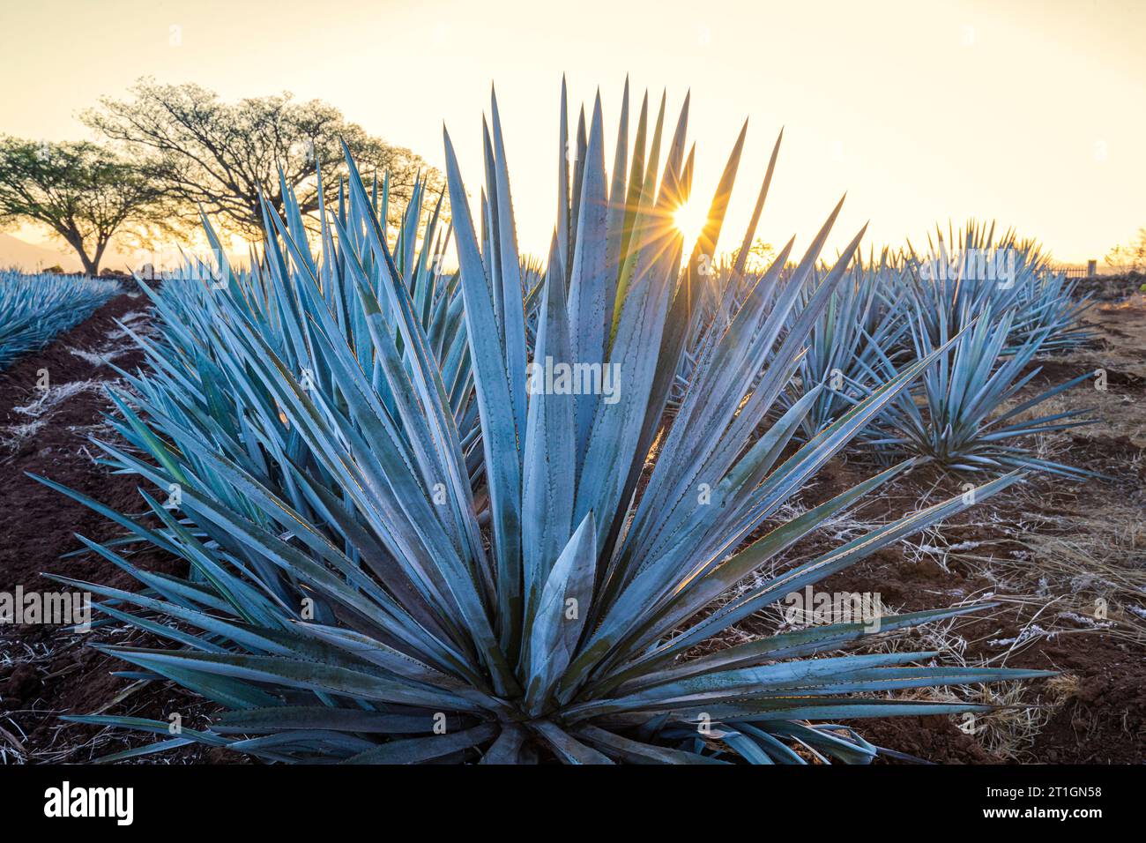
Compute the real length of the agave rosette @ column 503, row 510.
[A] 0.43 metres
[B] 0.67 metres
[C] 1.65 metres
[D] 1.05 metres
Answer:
[C]
